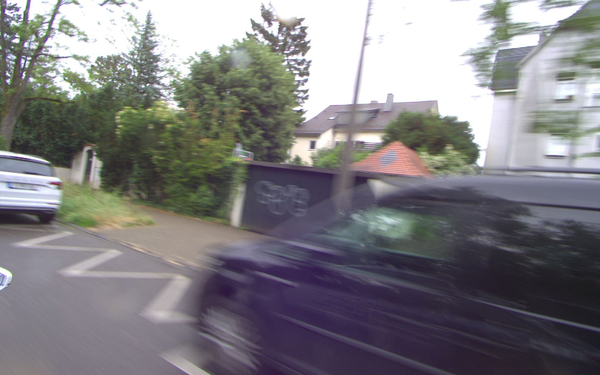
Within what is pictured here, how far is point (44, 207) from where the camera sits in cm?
717

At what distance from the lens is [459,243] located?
1747mm

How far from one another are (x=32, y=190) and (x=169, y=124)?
6663 millimetres

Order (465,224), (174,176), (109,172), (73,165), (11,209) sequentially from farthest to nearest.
(73,165) > (109,172) > (174,176) > (11,209) > (465,224)

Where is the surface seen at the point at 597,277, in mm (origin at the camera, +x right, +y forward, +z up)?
(1490, 1551, -393)

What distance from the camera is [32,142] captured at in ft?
60.1

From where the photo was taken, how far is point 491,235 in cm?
169

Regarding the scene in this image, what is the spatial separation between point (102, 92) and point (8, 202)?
15.7 metres

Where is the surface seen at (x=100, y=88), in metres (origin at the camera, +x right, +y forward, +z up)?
(-12.31, 18.91, 6.36)

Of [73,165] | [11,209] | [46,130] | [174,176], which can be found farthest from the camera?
[73,165]

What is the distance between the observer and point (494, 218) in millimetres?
1751

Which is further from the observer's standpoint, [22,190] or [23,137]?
[23,137]

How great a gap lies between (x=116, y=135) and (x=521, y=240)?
54.2 ft

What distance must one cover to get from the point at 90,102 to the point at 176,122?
9981 millimetres

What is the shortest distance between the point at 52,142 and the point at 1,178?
46.8 ft

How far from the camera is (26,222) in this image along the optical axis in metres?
7.56

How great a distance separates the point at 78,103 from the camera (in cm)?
1801

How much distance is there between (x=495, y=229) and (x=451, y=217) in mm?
224

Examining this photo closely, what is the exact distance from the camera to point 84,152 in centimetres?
1854

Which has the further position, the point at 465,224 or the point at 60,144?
the point at 60,144

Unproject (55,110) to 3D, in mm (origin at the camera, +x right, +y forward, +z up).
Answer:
(-14242, 17883, 4780)

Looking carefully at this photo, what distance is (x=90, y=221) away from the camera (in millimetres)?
8118

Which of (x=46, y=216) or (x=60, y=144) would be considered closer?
(x=46, y=216)
